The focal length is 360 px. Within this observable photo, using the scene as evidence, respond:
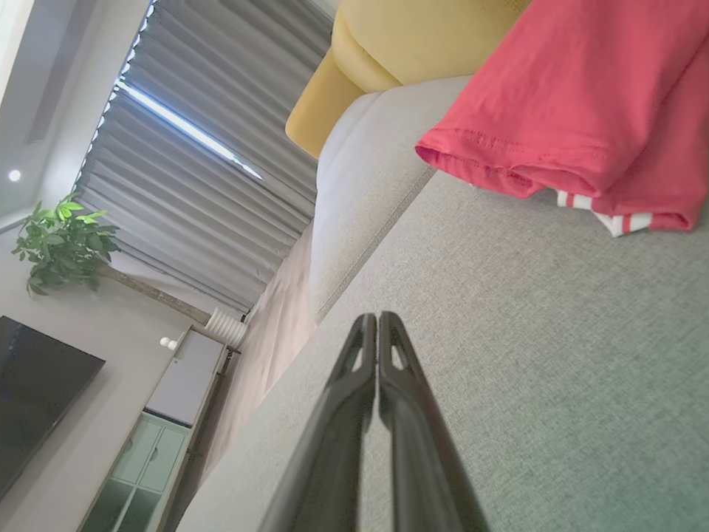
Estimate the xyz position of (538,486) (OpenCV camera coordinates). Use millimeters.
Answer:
(75, 90, 136)

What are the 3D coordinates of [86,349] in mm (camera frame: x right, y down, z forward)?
(-1986, 624, 2721)

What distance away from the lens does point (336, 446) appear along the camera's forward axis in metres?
0.062

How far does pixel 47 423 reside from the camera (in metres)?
2.104

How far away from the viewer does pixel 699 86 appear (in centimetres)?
14.0

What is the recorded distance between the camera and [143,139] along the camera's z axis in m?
3.481

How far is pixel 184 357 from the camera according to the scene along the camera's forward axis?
2766mm

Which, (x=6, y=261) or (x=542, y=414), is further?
(x=6, y=261)

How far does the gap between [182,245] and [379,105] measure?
10.619ft

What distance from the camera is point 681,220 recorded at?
14.0 cm

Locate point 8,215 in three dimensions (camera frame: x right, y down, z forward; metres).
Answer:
(-3.081, -0.450, 3.331)

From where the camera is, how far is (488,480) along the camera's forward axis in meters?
0.154

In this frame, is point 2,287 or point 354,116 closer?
point 354,116

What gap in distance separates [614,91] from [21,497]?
276.0 cm

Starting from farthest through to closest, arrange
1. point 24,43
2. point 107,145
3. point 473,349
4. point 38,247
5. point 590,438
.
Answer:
point 107,145 > point 38,247 > point 24,43 > point 473,349 > point 590,438

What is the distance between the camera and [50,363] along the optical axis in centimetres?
241.8

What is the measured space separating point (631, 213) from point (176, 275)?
4376mm

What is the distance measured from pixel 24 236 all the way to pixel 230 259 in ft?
5.453

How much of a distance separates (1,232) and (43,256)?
0.627m

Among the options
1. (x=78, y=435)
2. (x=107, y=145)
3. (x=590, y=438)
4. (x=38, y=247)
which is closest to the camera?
(x=590, y=438)

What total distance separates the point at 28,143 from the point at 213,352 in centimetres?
232.8

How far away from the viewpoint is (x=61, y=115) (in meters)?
3.337

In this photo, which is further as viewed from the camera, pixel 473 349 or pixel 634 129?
pixel 473 349
